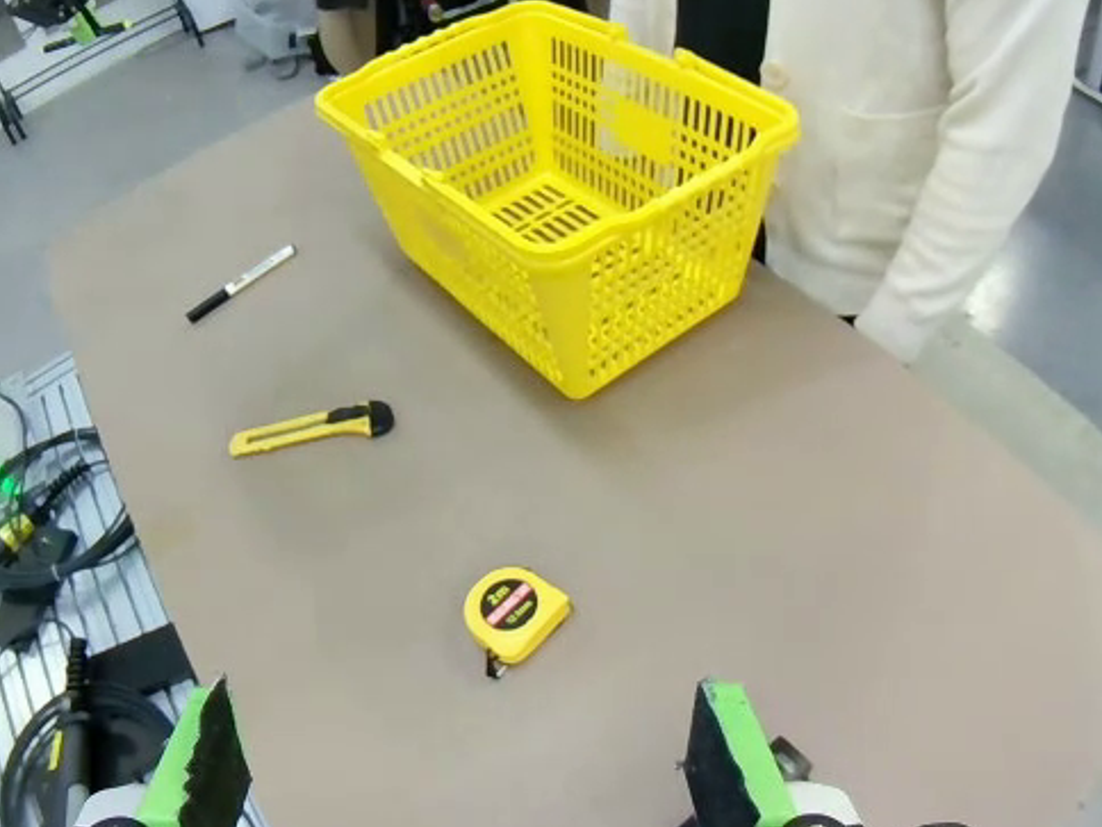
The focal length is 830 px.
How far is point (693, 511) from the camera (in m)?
0.575
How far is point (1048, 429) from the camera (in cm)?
152.5
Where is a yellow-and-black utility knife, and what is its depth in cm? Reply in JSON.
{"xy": [372, 418], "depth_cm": 67.7}
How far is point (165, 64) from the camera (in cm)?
359.1
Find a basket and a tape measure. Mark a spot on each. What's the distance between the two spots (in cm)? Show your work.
Basket: pixel (574, 178), depth ≈ 81.9 cm
Tape measure: pixel (513, 607), depth ≈ 53.4 cm
Offset in the image plane ≈ 39.0 cm
Depth offset = 81.9 − 53.4 = 28.5 cm
Straight-line distance = √(offset in the image plane² + depth offset²) = √(39.0² + 28.5²) = 48.3 cm
